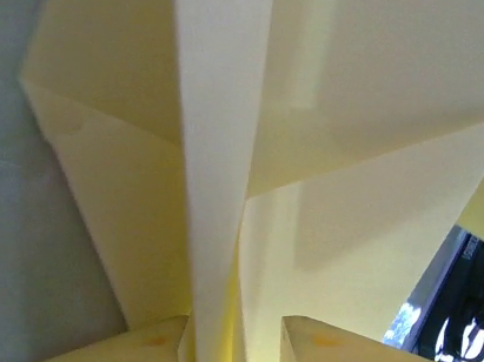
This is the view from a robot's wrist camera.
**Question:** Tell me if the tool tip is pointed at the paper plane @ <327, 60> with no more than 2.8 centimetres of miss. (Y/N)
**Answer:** N.

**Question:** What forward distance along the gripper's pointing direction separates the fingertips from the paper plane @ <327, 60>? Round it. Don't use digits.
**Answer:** Two centimetres.

